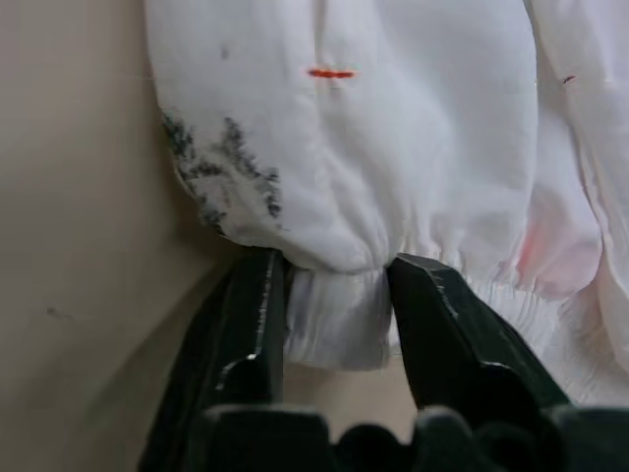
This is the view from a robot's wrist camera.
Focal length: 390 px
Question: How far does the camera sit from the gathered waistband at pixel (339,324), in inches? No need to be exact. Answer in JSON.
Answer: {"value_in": 3}

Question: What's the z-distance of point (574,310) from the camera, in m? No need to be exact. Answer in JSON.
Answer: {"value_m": 0.16}

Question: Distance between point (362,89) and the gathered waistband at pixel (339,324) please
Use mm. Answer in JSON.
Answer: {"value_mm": 51}

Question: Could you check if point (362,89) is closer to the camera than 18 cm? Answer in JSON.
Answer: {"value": true}

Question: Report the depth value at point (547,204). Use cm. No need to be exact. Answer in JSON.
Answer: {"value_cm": 13}

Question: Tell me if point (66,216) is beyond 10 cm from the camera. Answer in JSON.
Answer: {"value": false}

